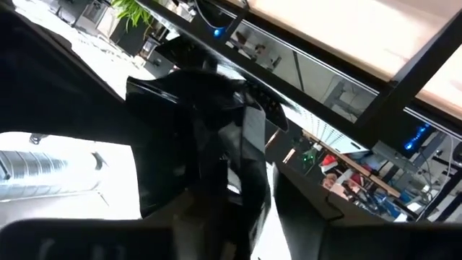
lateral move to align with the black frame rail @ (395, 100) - 12.1 centimetres right
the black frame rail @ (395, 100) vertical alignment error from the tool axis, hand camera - 1.6 centimetres up
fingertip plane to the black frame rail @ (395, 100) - 8.9 centimetres
